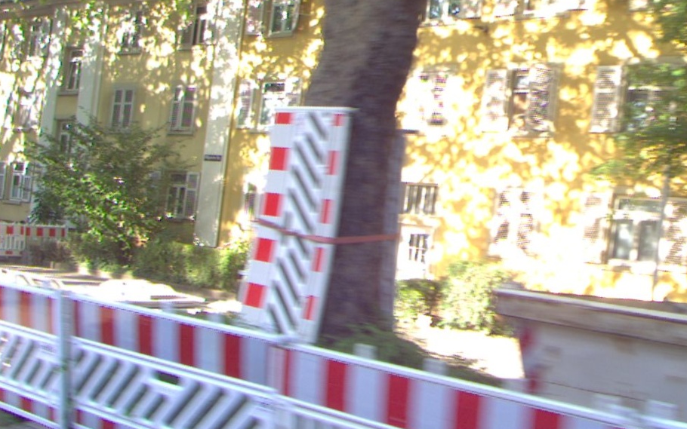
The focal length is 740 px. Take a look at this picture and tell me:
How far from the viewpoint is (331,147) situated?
6.40 meters

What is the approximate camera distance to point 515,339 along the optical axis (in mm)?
4049

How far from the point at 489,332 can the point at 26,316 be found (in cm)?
1151

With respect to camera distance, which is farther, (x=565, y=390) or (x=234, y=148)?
(x=234, y=148)

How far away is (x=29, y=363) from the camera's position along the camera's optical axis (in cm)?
642

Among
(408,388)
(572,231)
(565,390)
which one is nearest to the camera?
(565,390)

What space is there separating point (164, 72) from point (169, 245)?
8.17 metres

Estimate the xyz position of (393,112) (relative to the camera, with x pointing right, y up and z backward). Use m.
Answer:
(0.46, 0.86, -6.66)

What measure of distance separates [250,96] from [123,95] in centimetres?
738

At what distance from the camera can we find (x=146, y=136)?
28580mm

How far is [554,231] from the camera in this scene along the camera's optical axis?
1748cm

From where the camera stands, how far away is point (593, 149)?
56.1ft

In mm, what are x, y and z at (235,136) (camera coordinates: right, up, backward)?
(-3347, 2363, -25085)

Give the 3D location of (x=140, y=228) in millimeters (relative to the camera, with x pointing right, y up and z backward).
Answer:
(-6220, -488, -24633)

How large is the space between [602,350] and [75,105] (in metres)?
30.6

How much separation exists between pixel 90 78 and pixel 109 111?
1.70 metres

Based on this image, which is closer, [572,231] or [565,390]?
[565,390]

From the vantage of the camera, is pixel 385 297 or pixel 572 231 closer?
pixel 385 297

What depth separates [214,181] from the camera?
25.4 metres

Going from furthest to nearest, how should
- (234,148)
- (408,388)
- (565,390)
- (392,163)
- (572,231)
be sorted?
(234,148), (572,231), (392,163), (408,388), (565,390)

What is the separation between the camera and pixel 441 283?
17.3m

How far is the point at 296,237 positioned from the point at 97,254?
18182 mm

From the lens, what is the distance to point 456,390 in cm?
644
